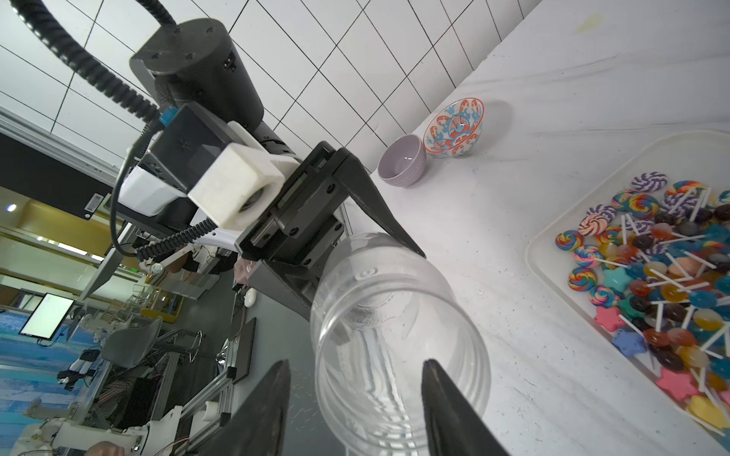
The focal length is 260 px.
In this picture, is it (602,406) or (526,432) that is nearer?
(602,406)

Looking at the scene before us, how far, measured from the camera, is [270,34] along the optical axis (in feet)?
1.720

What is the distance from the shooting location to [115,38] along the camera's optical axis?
1.566 ft

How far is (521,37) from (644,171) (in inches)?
15.79

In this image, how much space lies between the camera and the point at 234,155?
10.6 cm

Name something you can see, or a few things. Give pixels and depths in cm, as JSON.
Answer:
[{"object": "tray", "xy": [648, 161], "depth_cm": 30.3}]

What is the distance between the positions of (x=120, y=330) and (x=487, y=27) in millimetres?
3056

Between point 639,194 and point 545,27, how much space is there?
413mm

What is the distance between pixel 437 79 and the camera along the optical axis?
657 millimetres

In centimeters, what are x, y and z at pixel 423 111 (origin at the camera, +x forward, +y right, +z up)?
(69.7, 18.9, 29.7)

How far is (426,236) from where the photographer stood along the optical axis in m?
0.488

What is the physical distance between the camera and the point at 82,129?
0.550 m

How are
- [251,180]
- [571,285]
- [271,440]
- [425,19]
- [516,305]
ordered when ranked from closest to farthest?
[271,440], [251,180], [571,285], [516,305], [425,19]

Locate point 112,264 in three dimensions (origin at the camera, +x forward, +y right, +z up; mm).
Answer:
(770, -732, -103)

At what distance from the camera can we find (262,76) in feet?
1.846

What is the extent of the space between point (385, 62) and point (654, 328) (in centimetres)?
61.9

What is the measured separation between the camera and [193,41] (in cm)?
16.4
